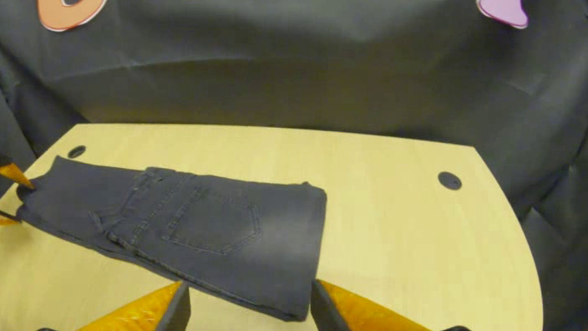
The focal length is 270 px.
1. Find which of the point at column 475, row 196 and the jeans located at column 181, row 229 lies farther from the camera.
point at column 475, row 196
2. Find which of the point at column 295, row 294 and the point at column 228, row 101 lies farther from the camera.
point at column 228, row 101
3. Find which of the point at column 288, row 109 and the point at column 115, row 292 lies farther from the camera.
point at column 288, row 109
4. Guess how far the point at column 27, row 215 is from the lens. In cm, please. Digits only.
33.4
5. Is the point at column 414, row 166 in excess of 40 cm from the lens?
yes
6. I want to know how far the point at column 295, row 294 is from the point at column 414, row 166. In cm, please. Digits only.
39.1
